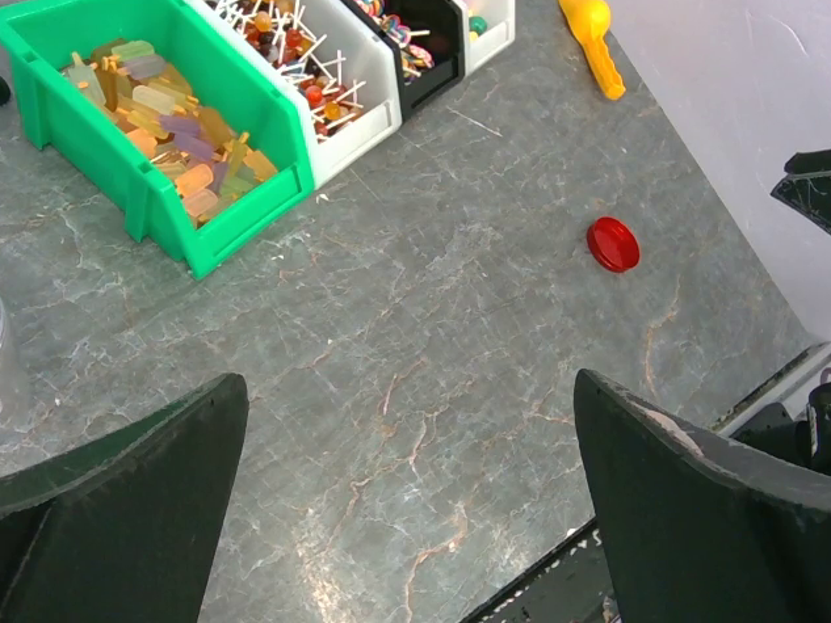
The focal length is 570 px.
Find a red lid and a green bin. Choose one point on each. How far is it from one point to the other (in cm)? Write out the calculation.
Red lid: at (612, 243), depth ≈ 61.3 cm
Green bin: at (55, 25), depth ≈ 34.7 cm
Offset across the image ≈ 44.8 cm
Depth offset = 61.3 − 34.7 = 26.6 cm
Total distance = √(offset across the image² + depth offset²) = √(44.8² + 26.6²) = 52.1 cm
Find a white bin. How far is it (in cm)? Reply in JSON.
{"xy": [349, 42], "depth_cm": 47.0}
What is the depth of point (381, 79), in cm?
47.6
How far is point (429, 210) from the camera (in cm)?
51.9
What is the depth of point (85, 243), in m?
0.37
